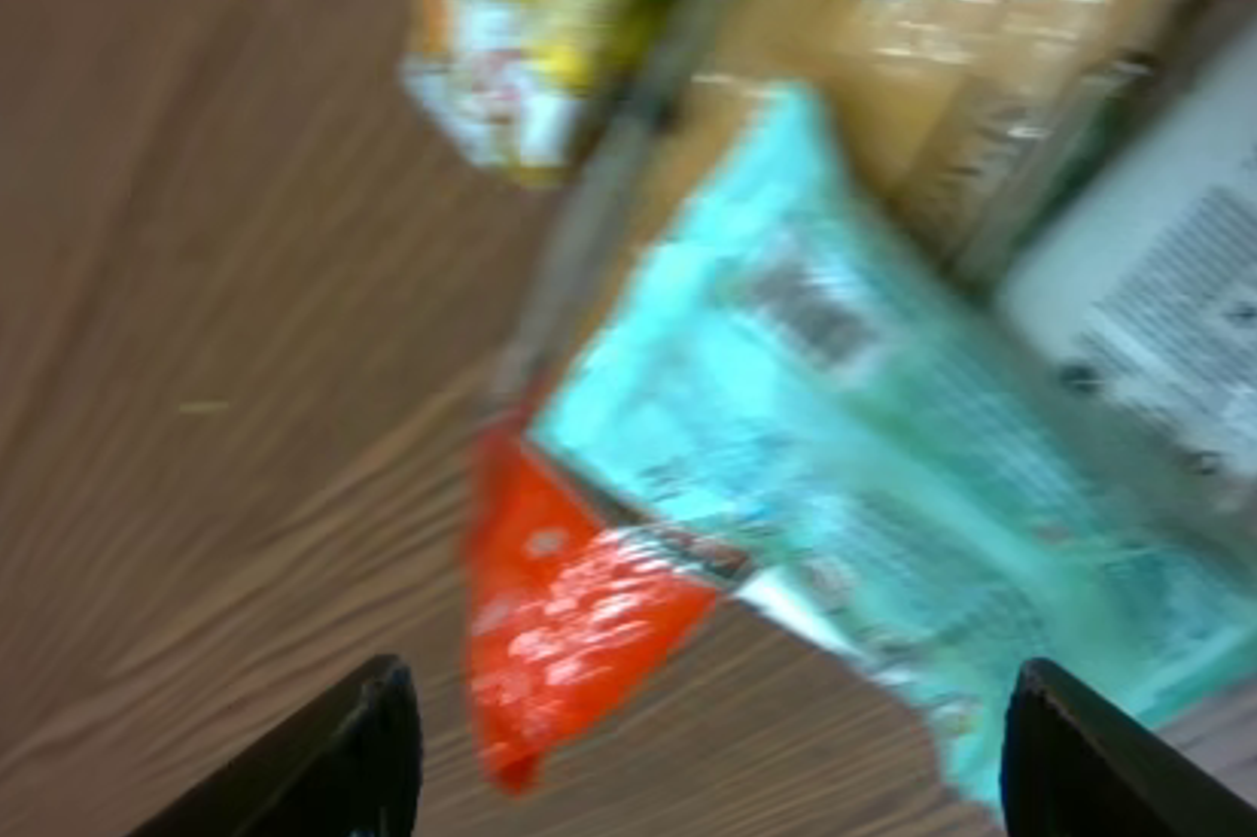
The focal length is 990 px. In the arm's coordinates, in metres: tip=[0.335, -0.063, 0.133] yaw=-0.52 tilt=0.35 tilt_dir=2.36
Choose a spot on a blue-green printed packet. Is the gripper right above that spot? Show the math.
Blue-green printed packet: at (792, 403)
Spot straight below the gripper: (867, 408)
Gap right in the image ≈ -0.012 m
Gap up in the image ≈ -0.001 m
Image right, in the arm's axes = (cos(yaw), sin(yaw)) = (cos(-0.52), sin(-0.52)) = (0.868, -0.497)
Image up, in the arm's axes = (-sin(yaw), cos(yaw)) = (0.497, 0.868)
Move = gap right × image right + gap up × image up = -0.012 × (0.868, -0.497) + (-0.001) × (0.497, 0.868) = (-0.011, 0.005) m
Target = tip + move = (0.335, -0.063) + (-0.011, 0.005) = (0.324, -0.058) m
Length of the move = √((-0.011)² + 0.005²) = 0.012 m
Lined up (within 0.02 m)? 0.012 < 0.02, so yes
